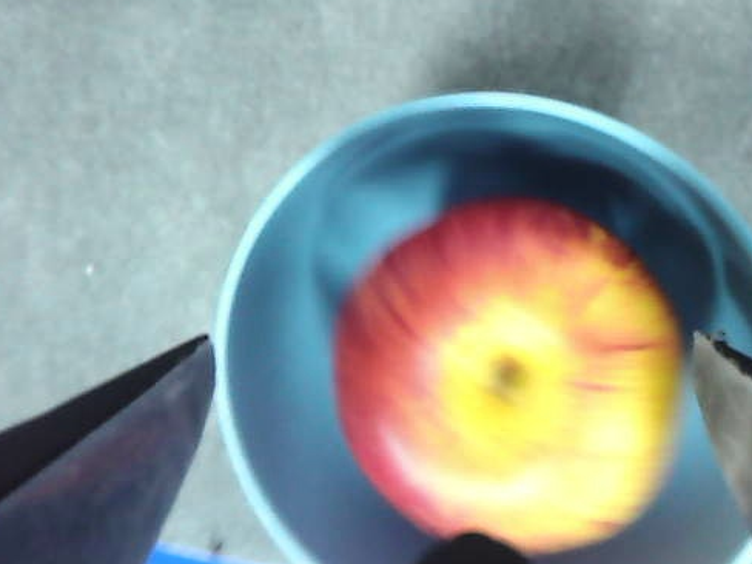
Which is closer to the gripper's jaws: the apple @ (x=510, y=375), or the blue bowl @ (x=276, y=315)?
the apple
